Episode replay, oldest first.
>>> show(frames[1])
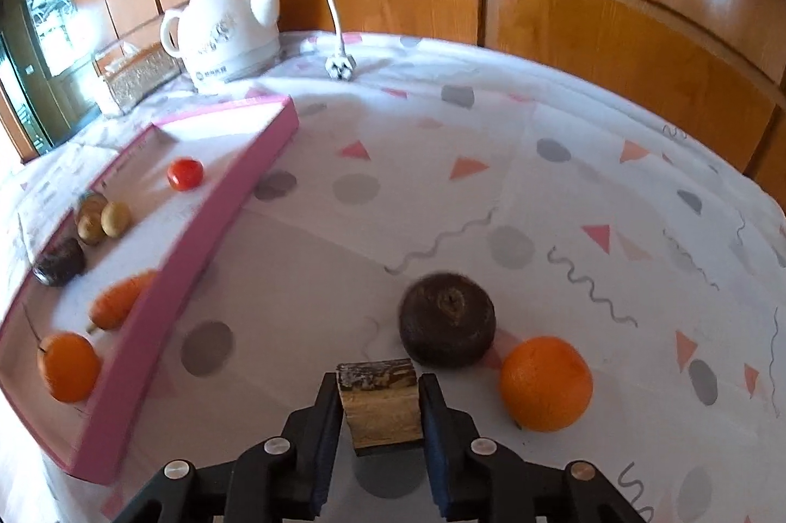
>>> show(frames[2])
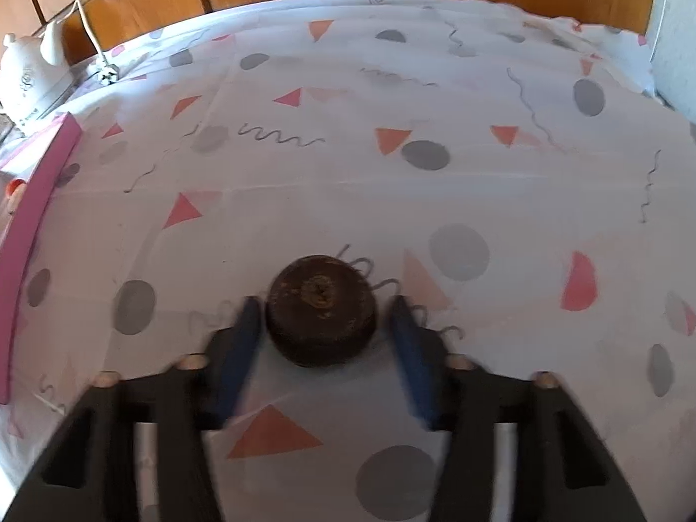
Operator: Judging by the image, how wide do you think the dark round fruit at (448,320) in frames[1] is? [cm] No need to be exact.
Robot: about 4 cm
